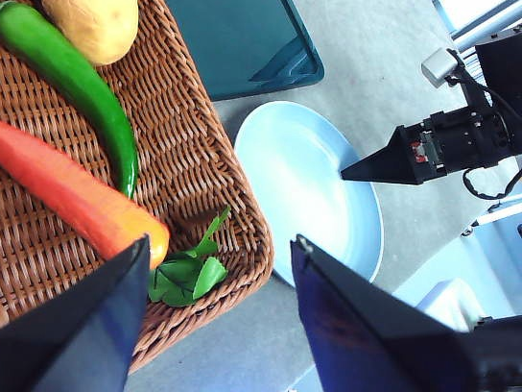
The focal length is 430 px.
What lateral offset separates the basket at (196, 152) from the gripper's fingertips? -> left 2.0 centimeters
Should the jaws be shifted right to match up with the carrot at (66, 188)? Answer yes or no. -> no
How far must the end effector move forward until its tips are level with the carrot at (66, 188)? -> approx. 13.3 centimeters
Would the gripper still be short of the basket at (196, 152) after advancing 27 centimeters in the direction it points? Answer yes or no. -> no
